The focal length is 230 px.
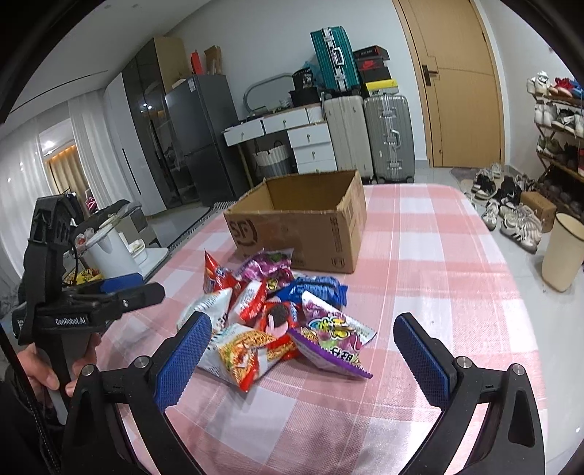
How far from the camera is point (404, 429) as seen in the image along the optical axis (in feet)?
0.486

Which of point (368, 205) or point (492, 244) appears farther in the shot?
point (368, 205)

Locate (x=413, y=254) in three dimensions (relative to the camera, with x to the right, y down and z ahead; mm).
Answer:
(193, 7, 353)

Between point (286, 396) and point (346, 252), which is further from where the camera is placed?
point (346, 252)

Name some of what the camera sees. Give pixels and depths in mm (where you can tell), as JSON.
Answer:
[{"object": "pink checked tablecloth", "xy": [438, 278], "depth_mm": 296}, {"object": "cream bin", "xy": [562, 252]}, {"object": "open brown cardboard box", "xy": [303, 223], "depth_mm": 329}, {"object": "purple candy bag", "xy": [334, 338], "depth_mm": 214}, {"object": "white appliance", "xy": [106, 249]}, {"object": "white drawer desk", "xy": [292, 135], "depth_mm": 2021}]

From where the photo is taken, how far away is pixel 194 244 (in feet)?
1.948

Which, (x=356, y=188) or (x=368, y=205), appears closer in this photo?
(x=356, y=188)

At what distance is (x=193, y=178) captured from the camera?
2649mm

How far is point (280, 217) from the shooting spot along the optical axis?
340 mm

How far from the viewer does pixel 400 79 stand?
1679 mm

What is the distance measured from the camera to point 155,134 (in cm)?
251.1

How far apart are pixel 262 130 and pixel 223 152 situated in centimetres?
59.4

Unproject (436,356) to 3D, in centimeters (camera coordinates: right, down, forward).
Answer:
(5.0, 3.9, 6.5)

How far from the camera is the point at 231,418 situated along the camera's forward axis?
0.196m

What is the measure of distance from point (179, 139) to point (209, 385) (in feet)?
9.917

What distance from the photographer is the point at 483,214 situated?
3.826ft

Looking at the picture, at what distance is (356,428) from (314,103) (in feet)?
7.477

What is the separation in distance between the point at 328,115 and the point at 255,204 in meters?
1.774
